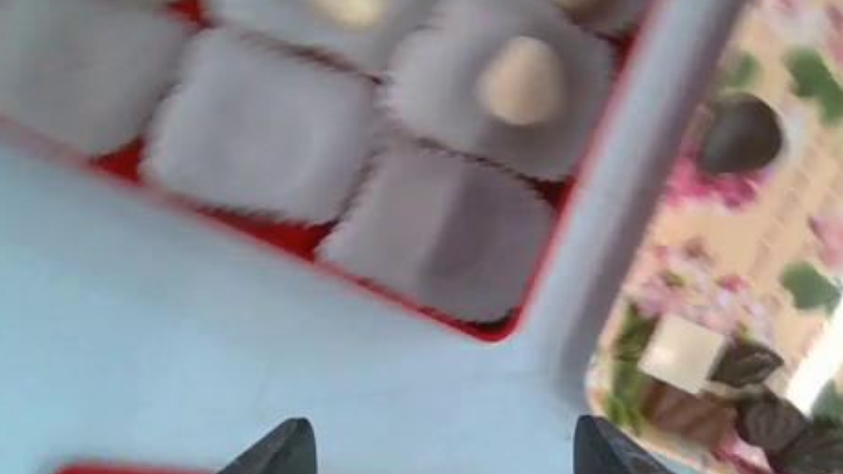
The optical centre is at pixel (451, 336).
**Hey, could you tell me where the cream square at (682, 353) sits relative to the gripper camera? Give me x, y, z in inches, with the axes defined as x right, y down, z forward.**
[3.7, 0.3, 12.8]

